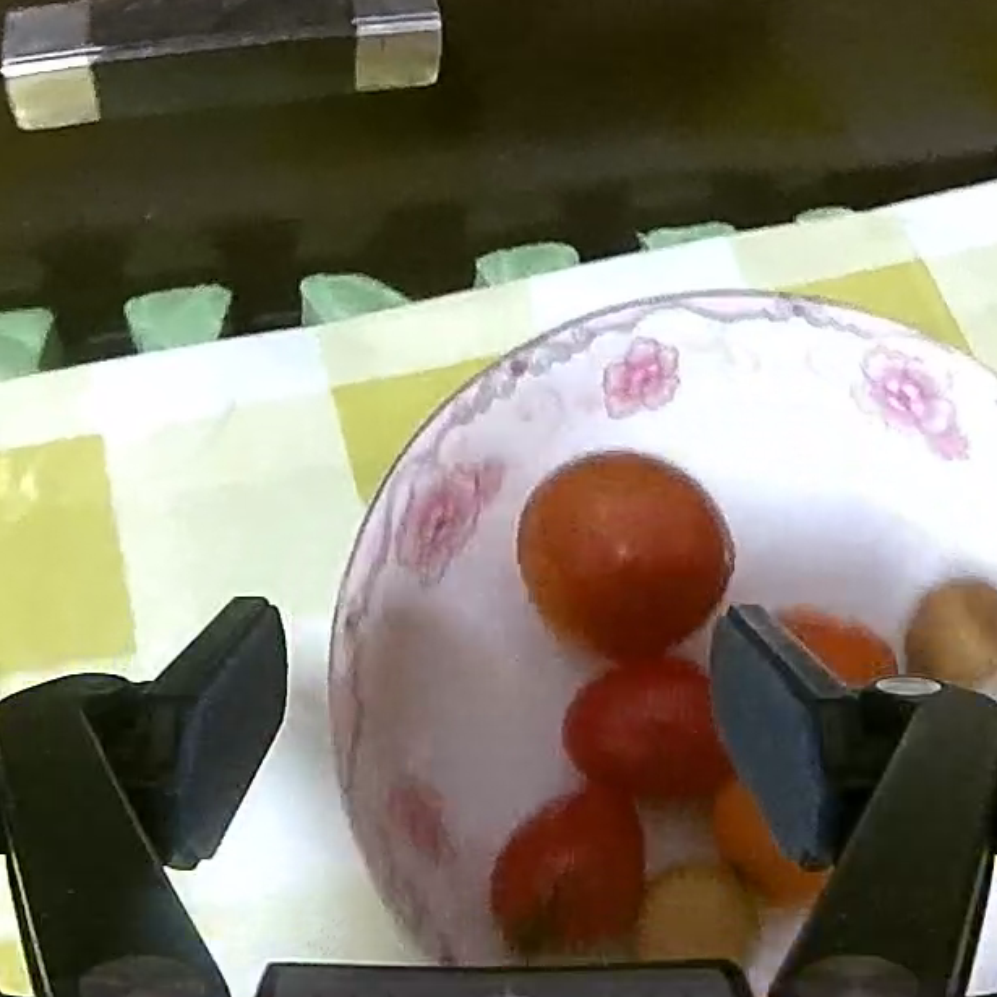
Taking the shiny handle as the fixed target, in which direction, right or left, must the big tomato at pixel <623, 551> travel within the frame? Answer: Left
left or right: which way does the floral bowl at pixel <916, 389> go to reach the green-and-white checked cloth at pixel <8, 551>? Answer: Left
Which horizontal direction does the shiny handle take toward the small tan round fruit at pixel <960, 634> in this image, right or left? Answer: Right
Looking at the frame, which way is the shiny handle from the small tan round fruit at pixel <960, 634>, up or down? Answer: Up
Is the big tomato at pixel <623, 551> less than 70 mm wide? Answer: Yes
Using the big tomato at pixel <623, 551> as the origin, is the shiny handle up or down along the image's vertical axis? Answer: Up
